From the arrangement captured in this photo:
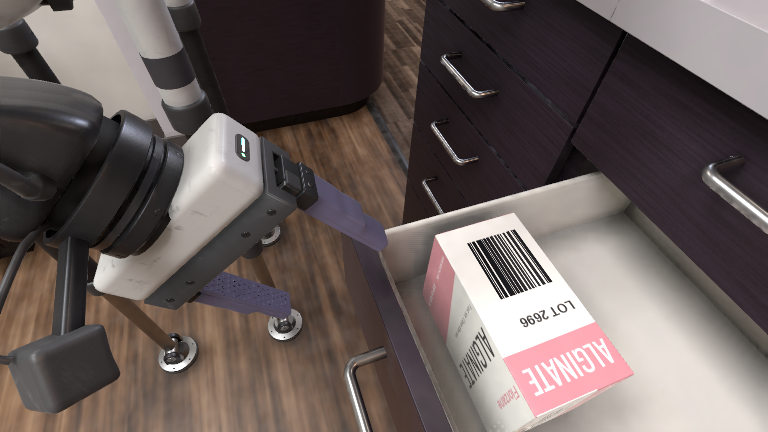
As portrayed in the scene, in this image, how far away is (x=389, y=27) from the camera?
7.410 feet

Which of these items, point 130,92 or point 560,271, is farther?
point 130,92

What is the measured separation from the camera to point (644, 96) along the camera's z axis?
33.4 cm

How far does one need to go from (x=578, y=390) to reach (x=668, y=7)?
28.7cm

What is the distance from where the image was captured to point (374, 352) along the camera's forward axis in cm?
31.6

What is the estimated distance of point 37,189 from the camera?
0.453ft

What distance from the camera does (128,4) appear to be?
0.394 metres

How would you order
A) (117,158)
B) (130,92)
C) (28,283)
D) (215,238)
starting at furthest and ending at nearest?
(130,92), (28,283), (215,238), (117,158)

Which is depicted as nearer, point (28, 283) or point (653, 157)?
point (653, 157)

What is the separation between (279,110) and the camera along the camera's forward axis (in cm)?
151.2

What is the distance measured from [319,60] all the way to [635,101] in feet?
4.146

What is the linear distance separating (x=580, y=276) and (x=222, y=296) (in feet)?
1.391

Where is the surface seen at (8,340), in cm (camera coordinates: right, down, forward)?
(-101.9, 33.8, 102.7)

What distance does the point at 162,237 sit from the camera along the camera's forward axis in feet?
0.605

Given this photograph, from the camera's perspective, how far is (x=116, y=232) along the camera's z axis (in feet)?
0.545

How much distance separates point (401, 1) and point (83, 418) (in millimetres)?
2619

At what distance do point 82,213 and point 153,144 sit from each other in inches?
1.72

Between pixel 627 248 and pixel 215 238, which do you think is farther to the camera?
pixel 627 248

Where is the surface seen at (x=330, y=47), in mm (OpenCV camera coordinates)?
(-197, -620, 1393)

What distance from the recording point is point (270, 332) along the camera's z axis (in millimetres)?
1040

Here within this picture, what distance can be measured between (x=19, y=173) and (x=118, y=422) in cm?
106.4

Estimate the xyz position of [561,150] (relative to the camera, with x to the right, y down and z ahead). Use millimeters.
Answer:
(210, -77, 447)

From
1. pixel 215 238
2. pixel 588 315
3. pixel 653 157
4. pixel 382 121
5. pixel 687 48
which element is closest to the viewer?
pixel 215 238
